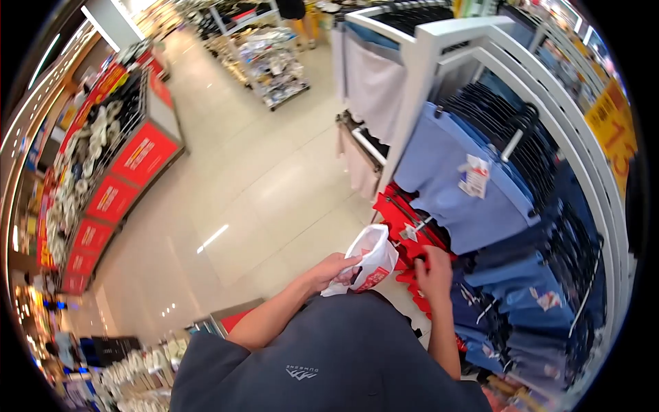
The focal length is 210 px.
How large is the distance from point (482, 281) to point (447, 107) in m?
0.52

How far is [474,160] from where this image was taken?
0.29m

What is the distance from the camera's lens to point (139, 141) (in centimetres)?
130.0

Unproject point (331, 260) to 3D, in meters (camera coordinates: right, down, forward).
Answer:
(0.025, 0.125, 0.457)

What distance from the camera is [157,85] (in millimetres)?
1562

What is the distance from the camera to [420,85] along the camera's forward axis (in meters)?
0.28

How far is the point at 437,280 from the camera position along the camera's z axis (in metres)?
0.39

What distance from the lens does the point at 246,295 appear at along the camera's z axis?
1664mm

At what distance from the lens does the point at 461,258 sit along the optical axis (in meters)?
0.55

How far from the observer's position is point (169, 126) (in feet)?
4.97

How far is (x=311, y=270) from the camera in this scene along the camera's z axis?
0.43m

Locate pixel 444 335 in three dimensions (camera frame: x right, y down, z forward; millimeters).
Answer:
(260, 276, 321)

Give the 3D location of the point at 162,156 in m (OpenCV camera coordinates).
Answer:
(-1.551, -0.468, 1.609)

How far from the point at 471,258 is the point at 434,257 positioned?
0.25m
